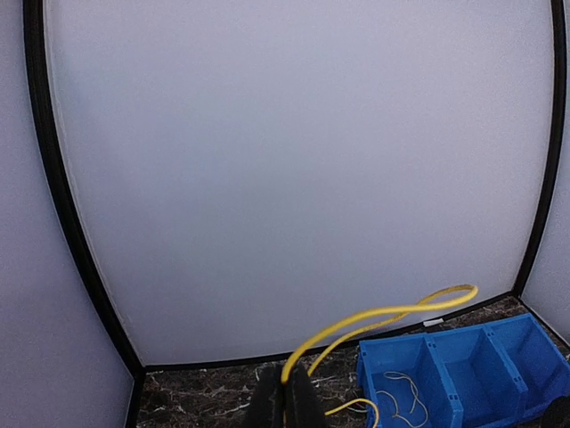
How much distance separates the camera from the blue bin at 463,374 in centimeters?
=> 55.5
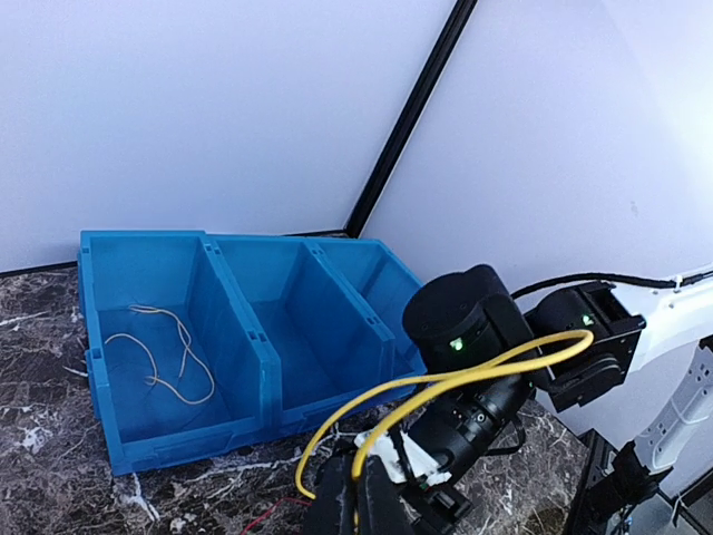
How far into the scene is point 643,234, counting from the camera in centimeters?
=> 54.3
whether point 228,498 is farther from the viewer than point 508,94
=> No
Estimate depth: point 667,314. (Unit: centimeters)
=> 21.6
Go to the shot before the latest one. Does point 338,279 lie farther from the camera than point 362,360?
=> Yes
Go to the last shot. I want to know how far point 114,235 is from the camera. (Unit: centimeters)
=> 36.2
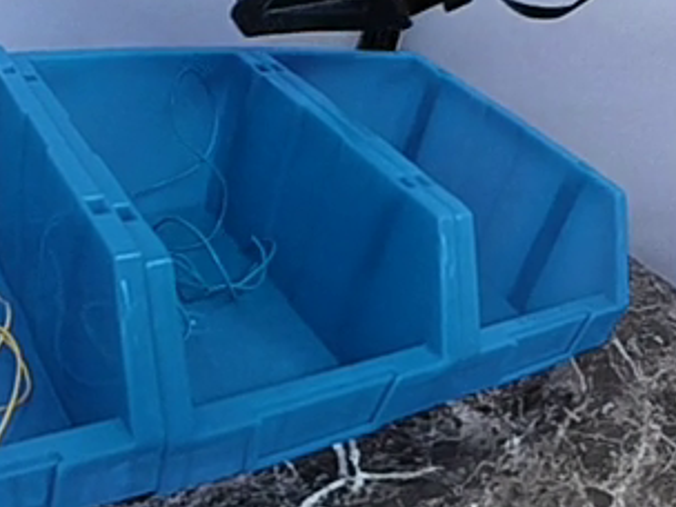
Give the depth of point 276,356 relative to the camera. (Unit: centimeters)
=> 40.1
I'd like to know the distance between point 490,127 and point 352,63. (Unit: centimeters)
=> 10.3
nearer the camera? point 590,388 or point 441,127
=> point 590,388
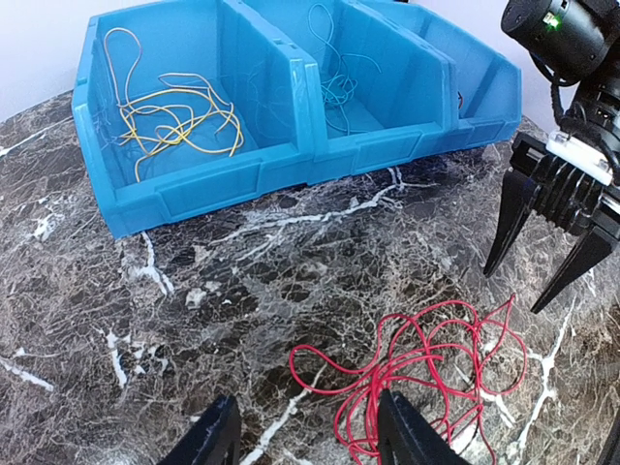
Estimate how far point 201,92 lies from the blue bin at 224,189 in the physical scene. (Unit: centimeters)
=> 19.0
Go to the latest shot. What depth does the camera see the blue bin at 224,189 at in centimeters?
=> 22.3
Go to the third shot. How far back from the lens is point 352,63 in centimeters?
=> 51.4
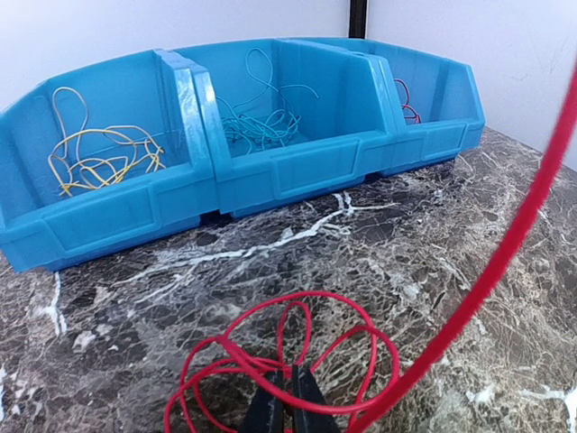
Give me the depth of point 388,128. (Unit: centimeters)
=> 23.3
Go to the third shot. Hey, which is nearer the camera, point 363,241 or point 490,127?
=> point 363,241
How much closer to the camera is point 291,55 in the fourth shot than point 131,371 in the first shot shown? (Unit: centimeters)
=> 46.3
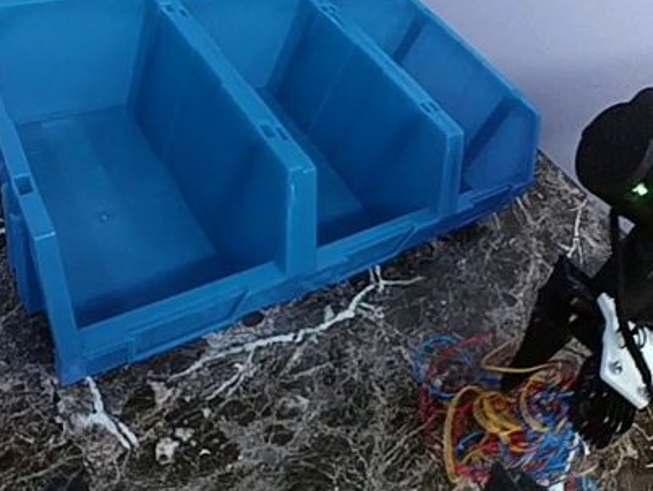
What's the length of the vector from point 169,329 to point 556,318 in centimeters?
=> 24.1
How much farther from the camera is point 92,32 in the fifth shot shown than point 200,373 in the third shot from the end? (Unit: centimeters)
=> 16.7
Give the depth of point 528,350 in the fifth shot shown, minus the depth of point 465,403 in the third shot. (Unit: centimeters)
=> -28.3
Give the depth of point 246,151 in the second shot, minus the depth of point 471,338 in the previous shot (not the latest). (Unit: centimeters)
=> 44.5
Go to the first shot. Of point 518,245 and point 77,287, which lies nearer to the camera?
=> point 77,287
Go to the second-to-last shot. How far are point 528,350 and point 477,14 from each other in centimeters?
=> 58.7
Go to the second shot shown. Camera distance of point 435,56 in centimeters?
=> 73.3
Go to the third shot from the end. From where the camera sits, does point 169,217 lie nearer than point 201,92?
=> Yes
